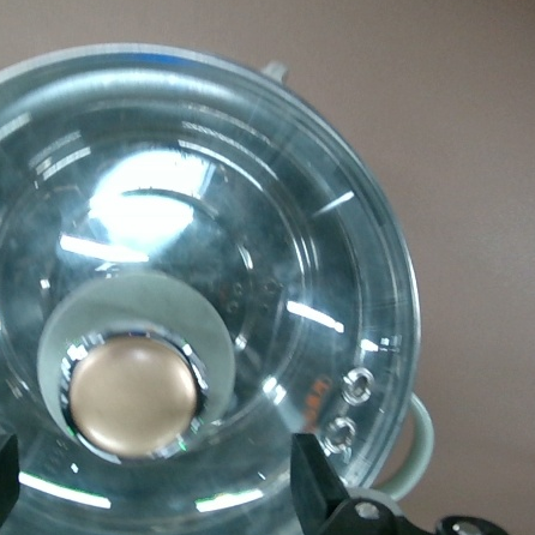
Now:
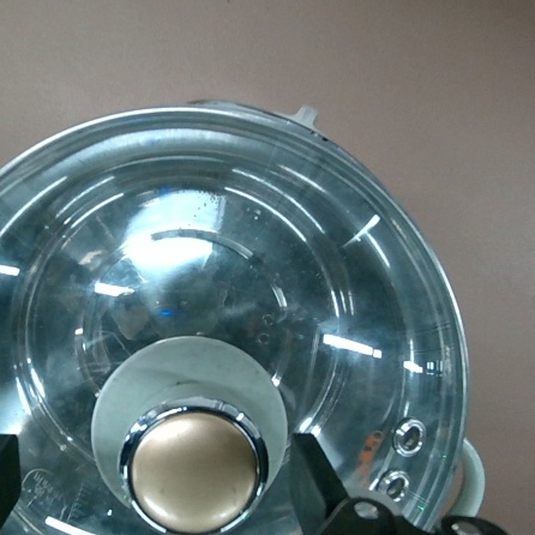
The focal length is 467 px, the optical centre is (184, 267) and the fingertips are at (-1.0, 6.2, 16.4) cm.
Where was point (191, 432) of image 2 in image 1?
[133, 358]
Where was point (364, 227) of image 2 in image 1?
[335, 198]
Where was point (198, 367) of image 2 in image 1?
[148, 302]
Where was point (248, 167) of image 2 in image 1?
[221, 123]
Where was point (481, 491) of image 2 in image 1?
[430, 448]
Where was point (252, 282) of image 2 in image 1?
[219, 242]
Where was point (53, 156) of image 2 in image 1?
[12, 91]
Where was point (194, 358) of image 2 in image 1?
[145, 292]
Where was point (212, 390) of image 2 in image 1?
[160, 321]
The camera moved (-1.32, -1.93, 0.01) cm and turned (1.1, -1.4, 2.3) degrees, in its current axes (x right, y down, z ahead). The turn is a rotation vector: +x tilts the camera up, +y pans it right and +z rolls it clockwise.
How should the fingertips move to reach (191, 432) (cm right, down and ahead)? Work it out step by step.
In image 1: (133, 358)
Lens distortion: small
With the camera's turn undone = (133, 358) rotated by (-1.1, 1.4, -2.3) degrees = (148, 369)
Disparity in y = 369 - 432 = -63 px
Pixels from centre = 369 - 267 = 102 px
Depth = (focal length · move down - pixels from centre · move ahead) / disparity = (467 · (-1.93) - 102 · 0.01) / (-63) = (-901.31 - 1.02) / (-63) = -902.33 / (-63) = 14.3 cm
Right of the camera = (x - centre x) · depth / focal length = (191 - 184) · 14.3 / 467 = 0.2 cm
Down from the camera = (y - centre y) · depth / focal length = (432 - 267) · 14.3 / 467 = 5.1 cm
From the fingertips = (right, down, depth) - fingertips = (0.2, 5.1, 14.3) - (-1.0, 6.2, 16.4) = (1.2, -1.1, -2.1) cm
Between the fingers? maybe
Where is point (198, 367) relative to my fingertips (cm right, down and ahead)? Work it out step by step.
In image 1: (148, 302)
Lens distortion: small
With the camera's turn undone = (148, 302) rotated by (-1.1, 1.4, -2.3) degrees = (161, 312)
Disparity in y = 312 - 367 = -55 px
Pixels from centre = 312 - 267 = 45 px
Depth = (focal length · move down - pixels from centre · move ahead) / disparity = (467 · (-1.93) - 45 · 0.01) / (-55) = (-901.31 - 0.45) / (-55) = -901.76 / (-55) = 16.4 cm
Right of the camera = (x - centre x) · depth / focal length = (198 - 184) · 16.4 / 467 = 0.5 cm
Down from the camera = (y - centre y) · depth / focal length = (367 - 267) · 16.4 / 467 = 3.5 cm
From the fingertips = (right, down, depth) - fingertips = (0.5, 3.5, 16.4) - (-1.0, 6.2, 16.4) = (1.5, -2.7, 0.0) cm
Between the fingers? no
